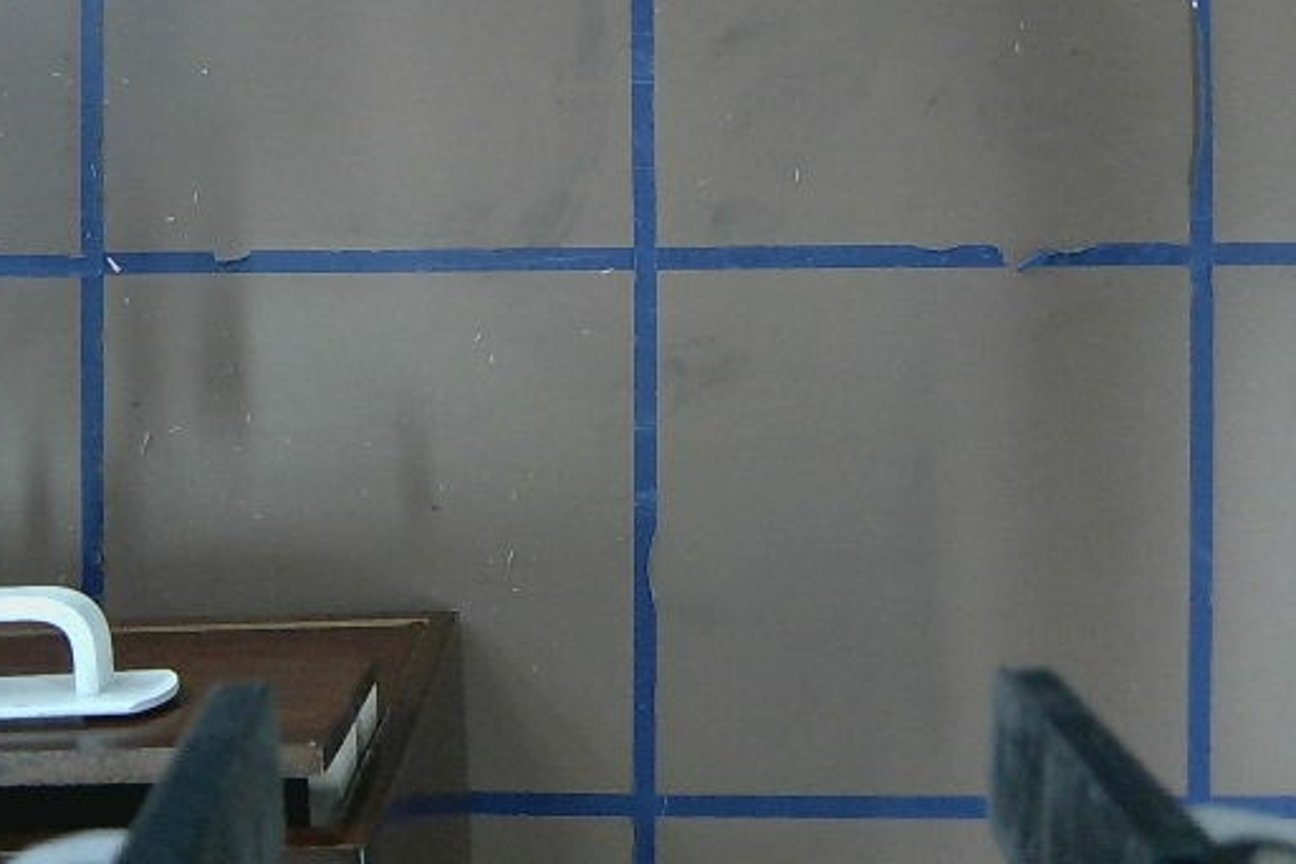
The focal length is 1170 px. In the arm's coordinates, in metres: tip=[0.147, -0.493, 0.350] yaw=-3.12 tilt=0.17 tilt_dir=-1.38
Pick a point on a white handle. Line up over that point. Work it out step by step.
White handle: at (104, 693)
Going straight down, the gripper lands at: (598, 463)
Gap right in the image ≈ -0.162 m
Gap up in the image ≈ -0.059 m
Image right, in the arm's axes = (cos(yaw), sin(yaw)) = (cos(-3.12), sin(-3.12)) = (-1.000, -0.022)
Image up, in the arm's axes = (-sin(yaw), cos(yaw)) = (0.022, -1.000)
Move = gap right × image right + gap up × image up = -0.162 × (-1.000, -0.022) + (-0.059) × (0.022, -1.000) = (0.161, 0.063) m
New position = tip + move = (0.147, -0.493) + (0.161, 0.063) = (0.308, -0.430) m
Length of the move = √(0.161² + 0.063²) = 0.173 m
Lined up before the move (within 0.02 m)? 0.173 ≥ 0.02, so no
